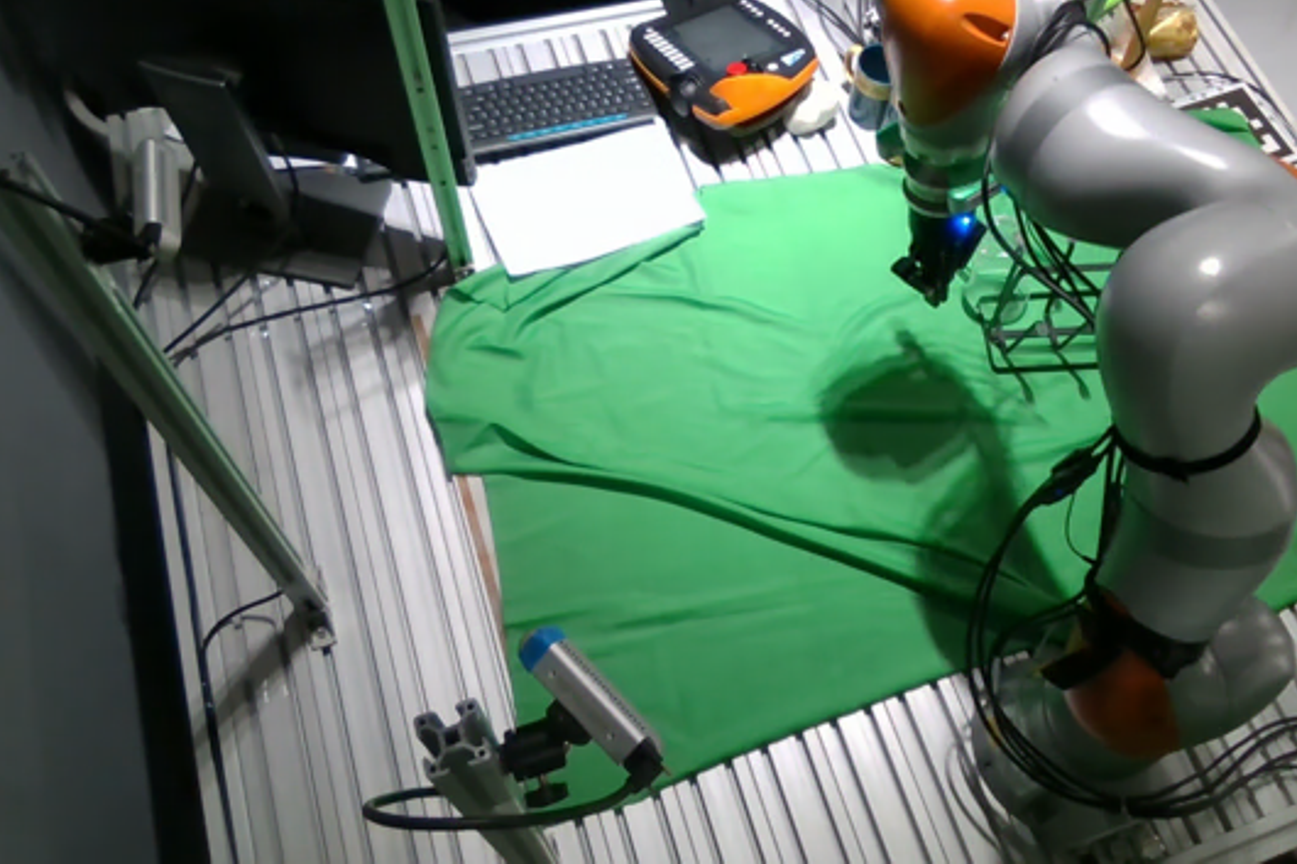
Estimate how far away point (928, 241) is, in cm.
122.5
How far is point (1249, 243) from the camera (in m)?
0.757
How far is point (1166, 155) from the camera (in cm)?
85.0
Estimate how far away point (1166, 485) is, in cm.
85.9
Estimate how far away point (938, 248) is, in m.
1.252
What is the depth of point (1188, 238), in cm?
77.3
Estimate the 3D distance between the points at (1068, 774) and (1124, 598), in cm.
31.1
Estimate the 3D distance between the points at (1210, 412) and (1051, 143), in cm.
25.1
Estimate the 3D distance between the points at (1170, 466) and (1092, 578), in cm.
17.5
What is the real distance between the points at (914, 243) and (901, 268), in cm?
3.0
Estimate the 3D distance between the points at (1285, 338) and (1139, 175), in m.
0.179
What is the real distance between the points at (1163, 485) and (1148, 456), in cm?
3.1
